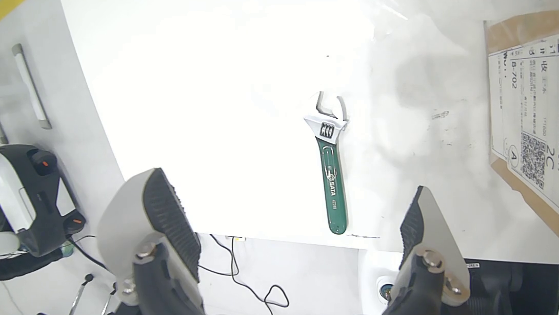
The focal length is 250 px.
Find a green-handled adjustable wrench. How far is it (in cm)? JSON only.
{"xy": [327, 126], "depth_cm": 23.4}
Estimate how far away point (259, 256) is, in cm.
120.1
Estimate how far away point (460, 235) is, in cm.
24.1
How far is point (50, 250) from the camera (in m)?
1.49
